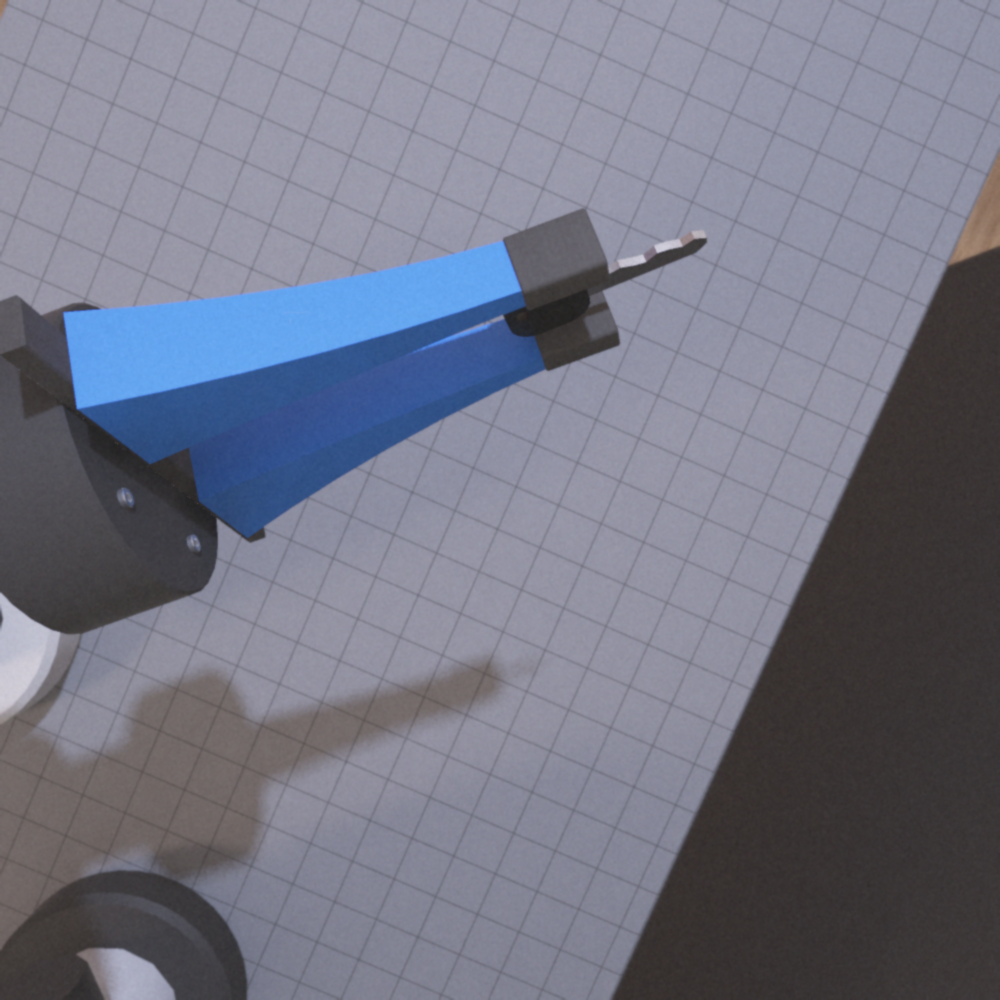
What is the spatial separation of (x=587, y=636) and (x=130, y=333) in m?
0.358

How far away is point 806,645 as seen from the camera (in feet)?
3.565

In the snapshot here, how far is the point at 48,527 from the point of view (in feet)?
0.734

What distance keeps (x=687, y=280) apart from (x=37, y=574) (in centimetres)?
38.5

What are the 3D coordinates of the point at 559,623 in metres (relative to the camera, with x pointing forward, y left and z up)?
(0.539, -0.032, -0.066)

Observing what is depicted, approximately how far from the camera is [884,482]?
3.502ft

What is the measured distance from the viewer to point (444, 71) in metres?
0.522

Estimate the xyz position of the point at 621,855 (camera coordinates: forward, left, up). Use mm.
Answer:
(547, -66, -193)

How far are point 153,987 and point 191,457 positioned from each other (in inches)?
14.06

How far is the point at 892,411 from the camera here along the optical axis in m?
1.132

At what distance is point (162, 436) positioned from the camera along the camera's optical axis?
0.234 m

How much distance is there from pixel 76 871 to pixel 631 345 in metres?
0.412

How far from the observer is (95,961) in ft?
1.648

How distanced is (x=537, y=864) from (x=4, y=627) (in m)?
0.303

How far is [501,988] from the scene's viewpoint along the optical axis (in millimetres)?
552

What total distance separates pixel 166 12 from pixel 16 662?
340mm

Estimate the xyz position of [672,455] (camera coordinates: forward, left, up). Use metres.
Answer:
(0.533, -0.091, 0.024)

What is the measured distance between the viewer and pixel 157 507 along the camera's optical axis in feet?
0.830
